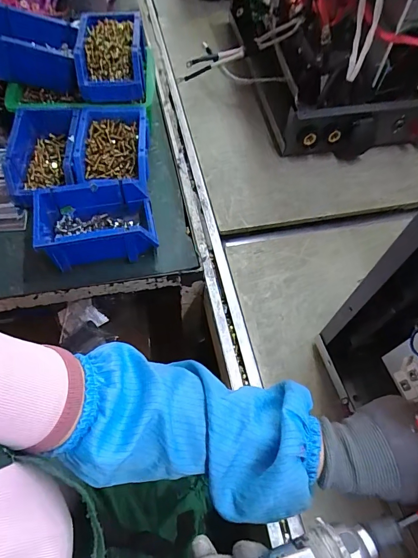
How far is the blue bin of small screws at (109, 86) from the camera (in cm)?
60.5
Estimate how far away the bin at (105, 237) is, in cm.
51.8
